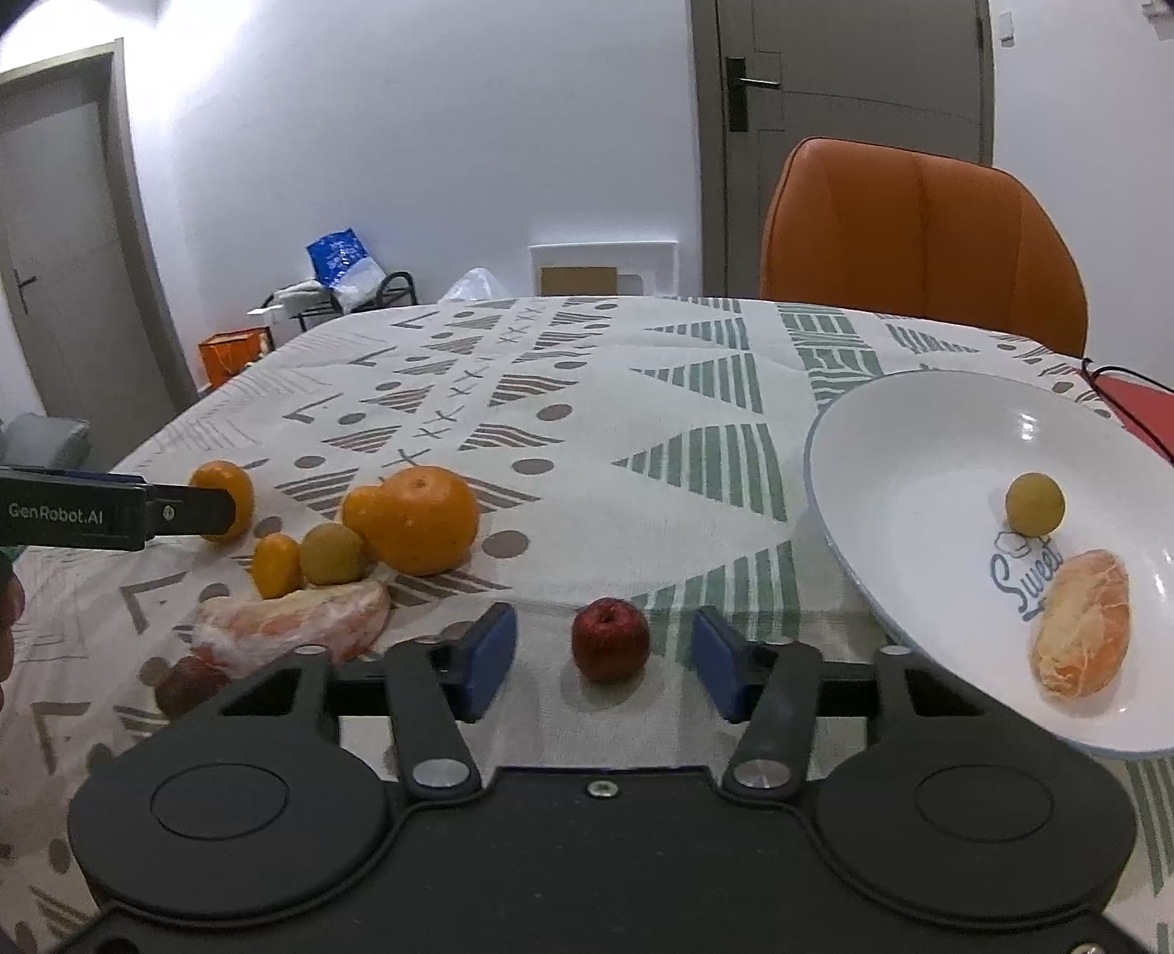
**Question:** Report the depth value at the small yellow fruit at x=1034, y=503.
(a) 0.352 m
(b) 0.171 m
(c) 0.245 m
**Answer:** (b)

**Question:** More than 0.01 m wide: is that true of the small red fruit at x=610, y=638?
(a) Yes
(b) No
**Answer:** (a)

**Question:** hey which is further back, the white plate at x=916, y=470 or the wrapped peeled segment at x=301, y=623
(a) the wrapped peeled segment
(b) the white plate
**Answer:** (b)

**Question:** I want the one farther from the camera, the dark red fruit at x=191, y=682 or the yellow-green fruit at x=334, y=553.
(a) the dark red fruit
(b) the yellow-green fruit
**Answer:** (b)

